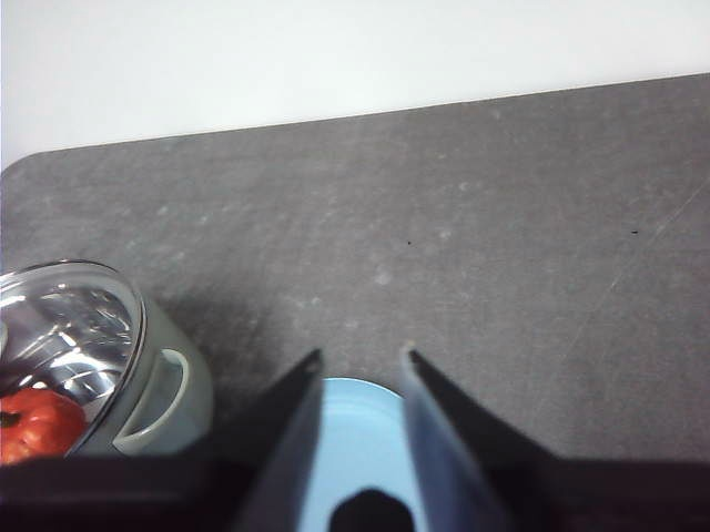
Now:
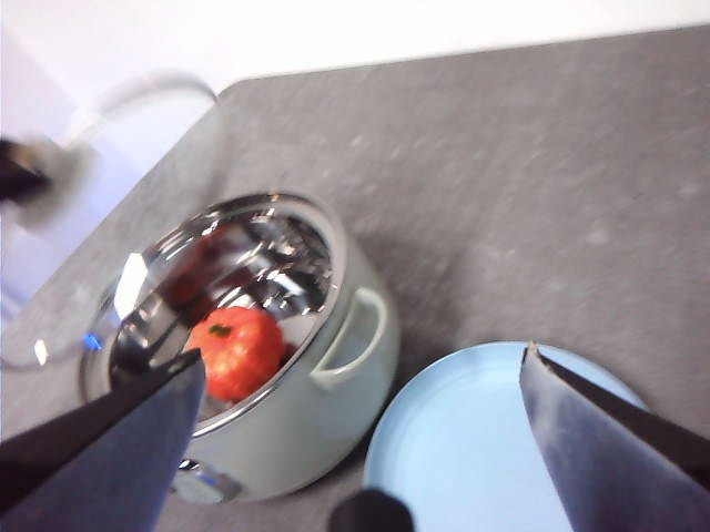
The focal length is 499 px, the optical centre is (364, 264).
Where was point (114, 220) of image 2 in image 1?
out of view
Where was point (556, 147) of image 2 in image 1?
[345, 206]
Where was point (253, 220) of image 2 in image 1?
[44, 295]
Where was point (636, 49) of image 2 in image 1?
[401, 124]
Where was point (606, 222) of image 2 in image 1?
[388, 265]
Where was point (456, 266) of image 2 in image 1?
[267, 319]
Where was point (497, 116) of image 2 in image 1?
[295, 182]
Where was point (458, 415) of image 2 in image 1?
hidden
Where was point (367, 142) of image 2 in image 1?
[175, 210]
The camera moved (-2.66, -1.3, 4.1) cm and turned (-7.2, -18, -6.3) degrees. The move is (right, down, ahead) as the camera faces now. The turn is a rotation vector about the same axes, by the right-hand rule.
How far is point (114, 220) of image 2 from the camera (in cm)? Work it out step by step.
Same point in image 1: out of view, so can't triangulate
Depth ≈ 82.2 cm
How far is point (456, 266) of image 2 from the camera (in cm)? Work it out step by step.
Same point in image 1: (267, 319)
Lens distortion: small
Corrected for the turn = (267, 319) rotated by (7.2, 18, 6.3) degrees = (423, 253)
Disparity in x = 423 - 456 = -33 px
Pixels from centre = 423 - 364 = 59 px
Depth = (focal length * move right - pixels from centre * move ahead) / disparity = (499 * (-2.66) - 59 * 4.1) / (-33) = (-1327.34 - 241.9) / (-33) = -1569.24 / (-33) = 47.6 cm
